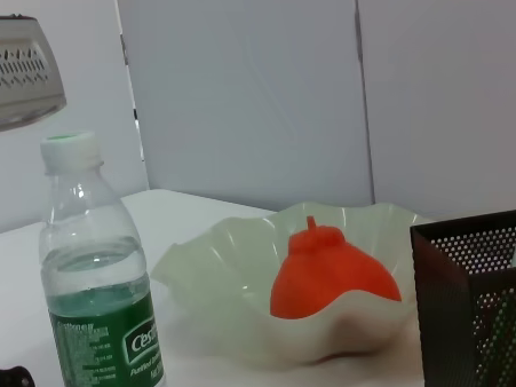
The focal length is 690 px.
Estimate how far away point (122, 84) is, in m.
0.989
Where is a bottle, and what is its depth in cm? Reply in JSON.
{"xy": [95, 282], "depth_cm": 38.0}
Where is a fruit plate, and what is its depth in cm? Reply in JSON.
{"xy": [220, 274], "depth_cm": 57.2}
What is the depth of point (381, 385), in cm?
42.0
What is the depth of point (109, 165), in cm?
100.0
